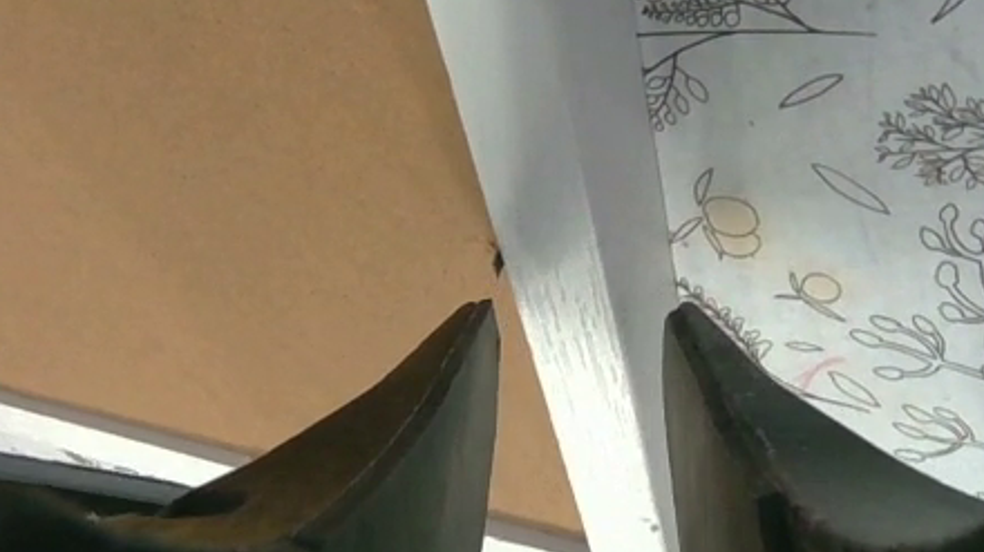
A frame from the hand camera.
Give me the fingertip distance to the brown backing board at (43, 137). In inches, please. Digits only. 4.5
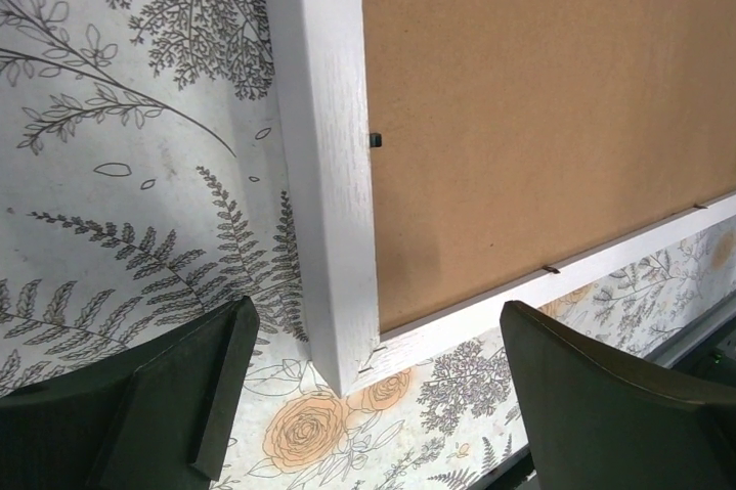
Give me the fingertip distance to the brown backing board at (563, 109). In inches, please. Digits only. 4.9
